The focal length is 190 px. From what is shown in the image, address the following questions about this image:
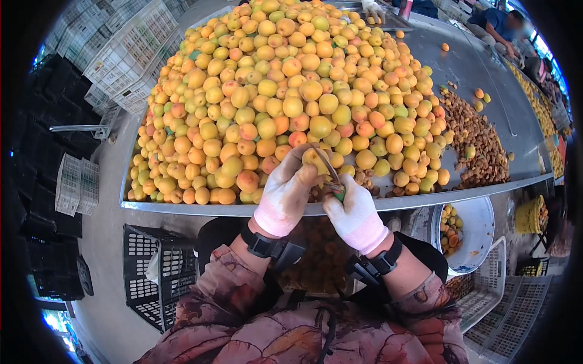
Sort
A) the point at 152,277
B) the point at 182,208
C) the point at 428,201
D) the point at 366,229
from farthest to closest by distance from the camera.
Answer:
the point at 152,277 > the point at 182,208 > the point at 428,201 > the point at 366,229

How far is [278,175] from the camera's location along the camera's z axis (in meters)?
0.28

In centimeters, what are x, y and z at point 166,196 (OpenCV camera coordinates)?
(-35.5, 4.9, 42.7)

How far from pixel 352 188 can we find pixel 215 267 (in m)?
0.24

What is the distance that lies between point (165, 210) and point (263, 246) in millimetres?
326

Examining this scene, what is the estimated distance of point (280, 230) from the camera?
0.27 meters

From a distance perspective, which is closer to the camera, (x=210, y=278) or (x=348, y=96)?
(x=210, y=278)

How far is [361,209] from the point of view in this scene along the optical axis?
244 mm

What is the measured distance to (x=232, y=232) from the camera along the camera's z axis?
353mm

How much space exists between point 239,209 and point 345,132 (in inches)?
11.45

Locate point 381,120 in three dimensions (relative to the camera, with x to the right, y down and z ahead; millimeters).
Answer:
(188, -126, 360)

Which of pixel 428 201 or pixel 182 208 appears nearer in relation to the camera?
pixel 428 201

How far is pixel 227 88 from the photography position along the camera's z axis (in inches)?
13.95

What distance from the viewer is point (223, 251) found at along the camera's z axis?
0.28 m

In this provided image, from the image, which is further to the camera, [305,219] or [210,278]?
[305,219]

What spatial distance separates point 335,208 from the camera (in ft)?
0.84

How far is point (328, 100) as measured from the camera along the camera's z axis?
0.35 meters

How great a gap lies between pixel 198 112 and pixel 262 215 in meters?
0.30

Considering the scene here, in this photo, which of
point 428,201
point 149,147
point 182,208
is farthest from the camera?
point 149,147

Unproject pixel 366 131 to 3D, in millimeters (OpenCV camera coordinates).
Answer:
(159, -106, 387)

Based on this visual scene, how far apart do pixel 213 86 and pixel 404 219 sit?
33.81 inches

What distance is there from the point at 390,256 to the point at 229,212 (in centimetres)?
32.1

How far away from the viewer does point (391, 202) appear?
0.35 metres
